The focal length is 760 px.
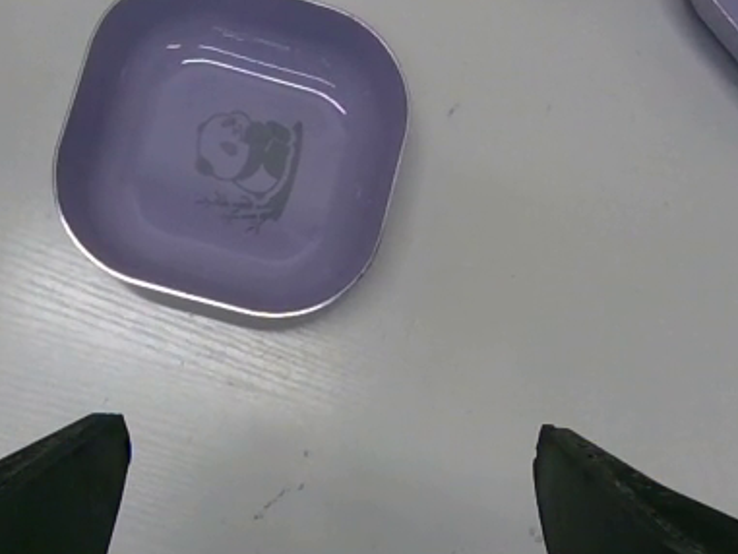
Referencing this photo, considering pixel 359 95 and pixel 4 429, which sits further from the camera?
pixel 359 95

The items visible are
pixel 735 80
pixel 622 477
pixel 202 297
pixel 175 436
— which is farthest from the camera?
pixel 735 80

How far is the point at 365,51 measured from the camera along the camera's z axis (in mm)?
359

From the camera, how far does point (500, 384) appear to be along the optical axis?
1.193 ft

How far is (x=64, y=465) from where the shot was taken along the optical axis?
4.62 inches

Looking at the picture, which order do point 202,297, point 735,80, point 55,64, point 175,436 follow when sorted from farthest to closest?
point 735,80 → point 55,64 → point 175,436 → point 202,297

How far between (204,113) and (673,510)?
311 millimetres

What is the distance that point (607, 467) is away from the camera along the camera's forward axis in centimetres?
11.5

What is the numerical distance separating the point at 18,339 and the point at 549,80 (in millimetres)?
284

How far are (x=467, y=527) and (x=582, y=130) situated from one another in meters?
0.20

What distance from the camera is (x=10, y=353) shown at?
0.34m

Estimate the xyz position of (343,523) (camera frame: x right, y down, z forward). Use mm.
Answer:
(-12, 114, 343)

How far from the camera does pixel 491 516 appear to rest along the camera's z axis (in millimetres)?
352

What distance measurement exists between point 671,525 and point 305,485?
270 mm

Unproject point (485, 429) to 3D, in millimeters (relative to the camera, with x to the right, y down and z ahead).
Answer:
(55, 73, 359)

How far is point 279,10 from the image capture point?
0.36 metres

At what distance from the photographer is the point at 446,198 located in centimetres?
37.6

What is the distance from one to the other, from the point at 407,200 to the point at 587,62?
12.0 cm

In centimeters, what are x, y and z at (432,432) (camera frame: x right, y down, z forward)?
(3.0, 7.4, 35.5)

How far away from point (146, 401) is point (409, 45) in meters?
0.21

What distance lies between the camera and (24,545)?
0.10 m

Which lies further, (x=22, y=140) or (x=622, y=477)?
(x=22, y=140)

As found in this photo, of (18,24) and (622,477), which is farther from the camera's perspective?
(18,24)
